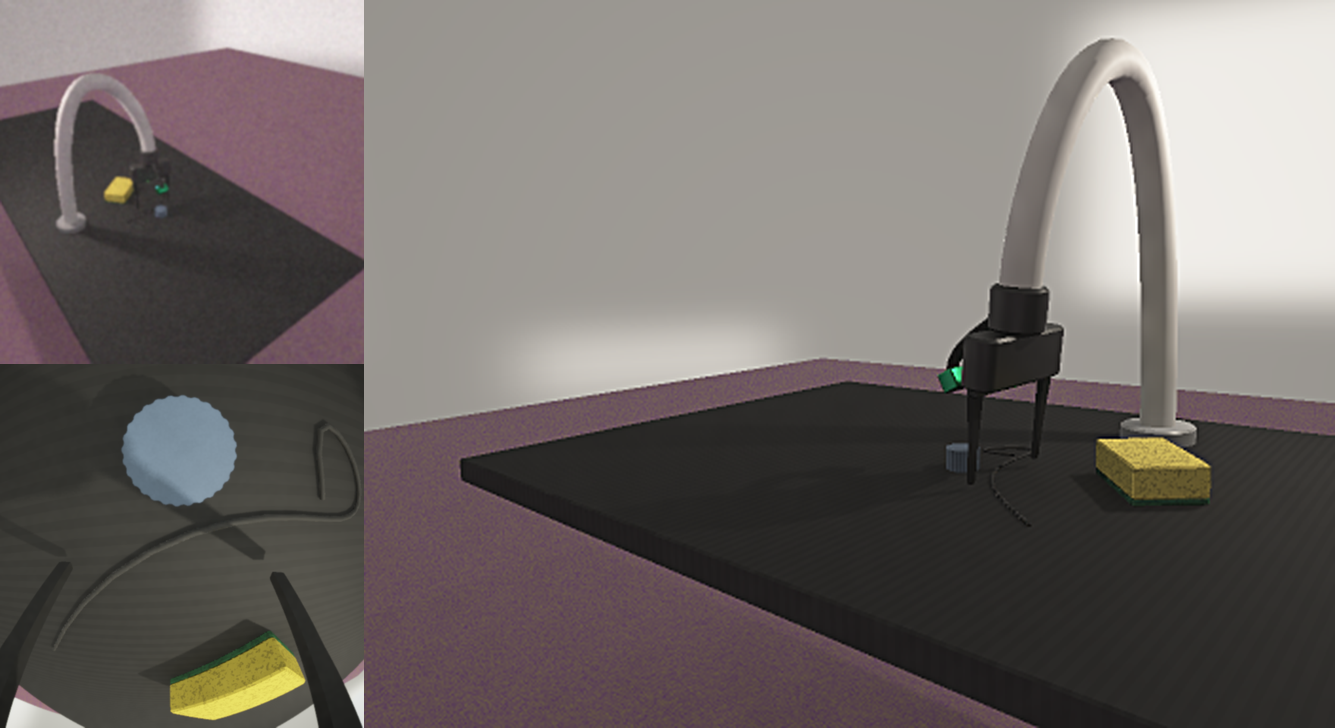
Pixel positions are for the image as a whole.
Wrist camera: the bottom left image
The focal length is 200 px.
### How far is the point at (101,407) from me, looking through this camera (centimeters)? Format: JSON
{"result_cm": 6.6}

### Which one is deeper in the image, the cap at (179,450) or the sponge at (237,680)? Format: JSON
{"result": "sponge"}

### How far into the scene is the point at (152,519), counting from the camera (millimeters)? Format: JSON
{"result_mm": 93}

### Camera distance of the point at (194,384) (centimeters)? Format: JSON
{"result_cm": 6.5}

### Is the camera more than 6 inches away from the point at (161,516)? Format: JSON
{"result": false}

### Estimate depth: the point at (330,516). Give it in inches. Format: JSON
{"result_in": 3.8}

